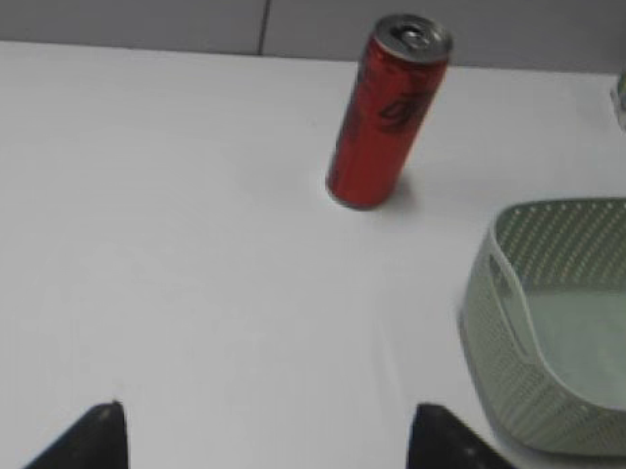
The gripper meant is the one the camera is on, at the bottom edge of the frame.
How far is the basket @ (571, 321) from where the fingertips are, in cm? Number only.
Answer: 42.1
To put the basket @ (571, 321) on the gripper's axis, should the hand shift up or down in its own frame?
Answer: down
